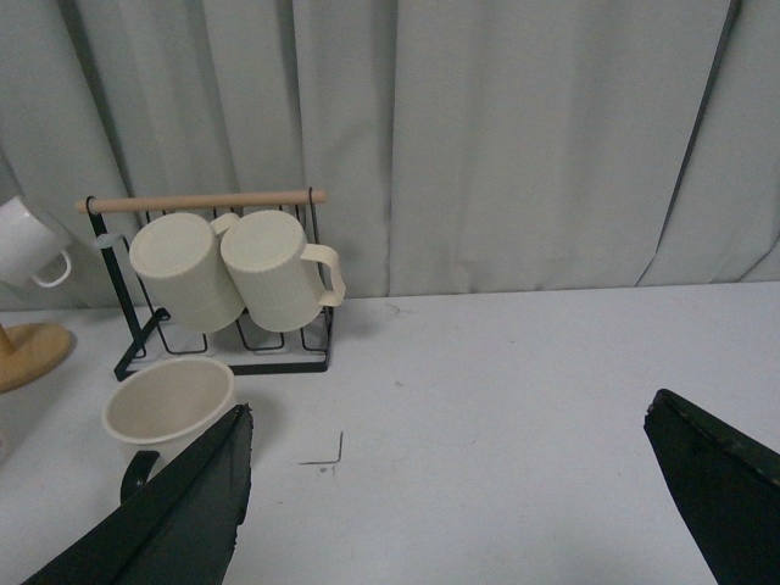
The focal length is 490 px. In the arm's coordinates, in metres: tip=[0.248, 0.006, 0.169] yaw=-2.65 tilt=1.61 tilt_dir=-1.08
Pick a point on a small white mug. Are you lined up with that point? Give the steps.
Small white mug: at (174, 252)
Going straight down, the gripper lands: below the picture
Error right in the picture ~ -0.198 m
Error up in the picture ~ 0.314 m
Picture right, in the arm's axes = (cos(yaw), sin(yaw)) = (cos(-2.65), sin(-2.65)) = (-0.882, -0.472)
Picture up, in the arm's axes = (-sin(yaw), cos(yaw)) = (0.472, -0.882)
Move = error right * picture right + error up * picture up = -0.198 * (-0.882, -0.472) + 0.314 * (0.472, -0.882) = (0.323, -0.183) m
Target = tip + move = (0.248, 0.006) + (0.323, -0.183) = (0.571, -0.177) m
Length of the move = sqrt(0.323**2 + (-0.183)**2) = 0.371 m
Lined up (within 0.02 m)? 0.371 >= 0.02, so no
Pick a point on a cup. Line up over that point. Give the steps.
Cup: at (269, 256)
Going straight down, the gripper lands: below the picture
Error right in the picture ~ -0.114 m
Error up in the picture ~ 0.307 m
Picture right, in the arm's axes = (cos(yaw), sin(yaw)) = (cos(-2.65), sin(-2.65)) = (-0.882, -0.472)
Picture up, in the arm's axes = (-sin(yaw), cos(yaw)) = (0.472, -0.882)
Move = error right * picture right + error up * picture up = -0.114 * (-0.882, -0.472) + 0.307 * (0.472, -0.882) = (0.245, -0.217) m
Target = tip + move = (0.248, 0.006) + (0.245, -0.217) = (0.493, -0.211) m
Length of the move = sqrt(0.245**2 + (-0.217)**2) = 0.327 m
Lined up to begin with (within 0.02 m)? 0.327 >= 0.02, so no
